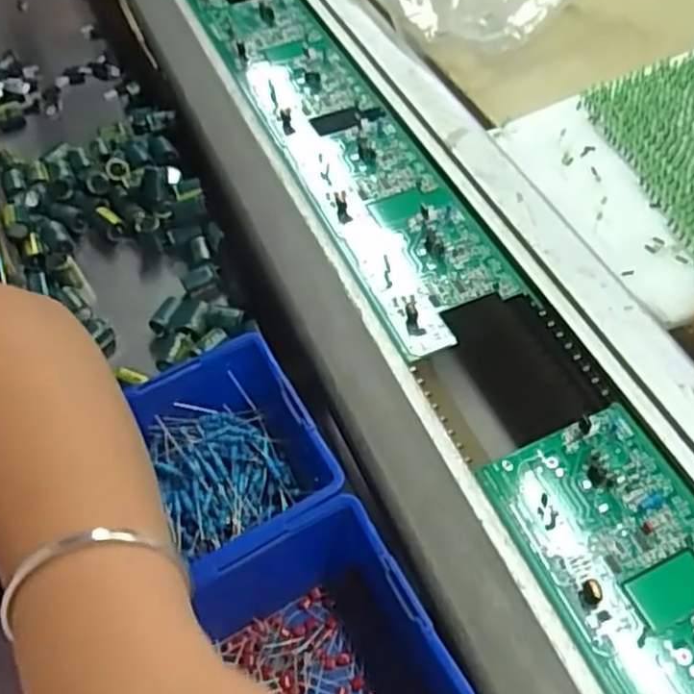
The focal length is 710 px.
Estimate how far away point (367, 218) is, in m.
0.518
